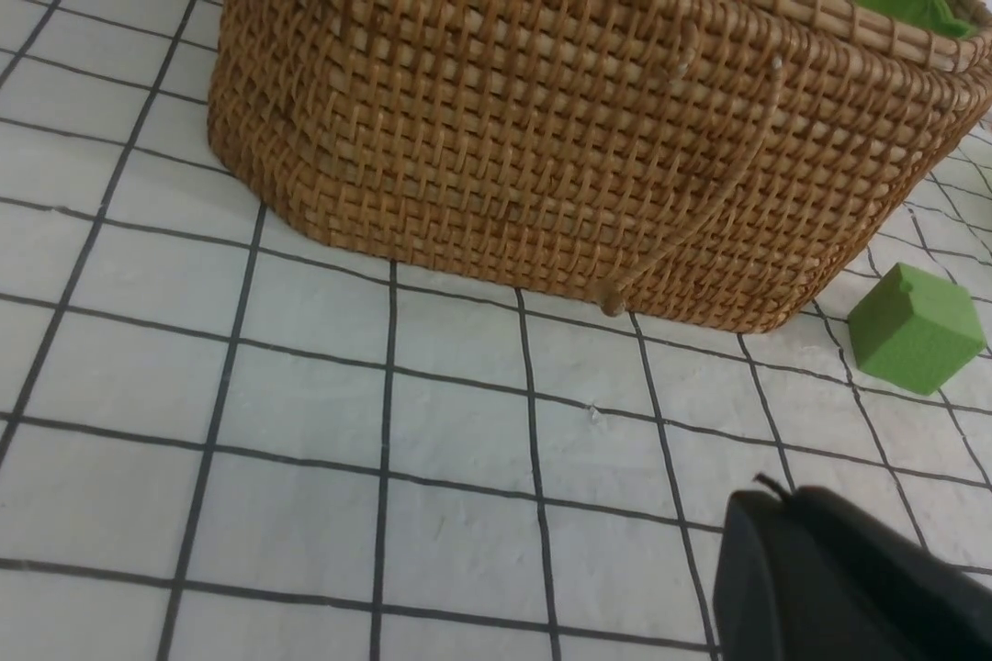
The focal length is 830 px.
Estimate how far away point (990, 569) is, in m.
0.293
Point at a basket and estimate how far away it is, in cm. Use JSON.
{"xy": [561, 147], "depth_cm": 25.0}
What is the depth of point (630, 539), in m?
0.250
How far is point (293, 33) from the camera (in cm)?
24.0
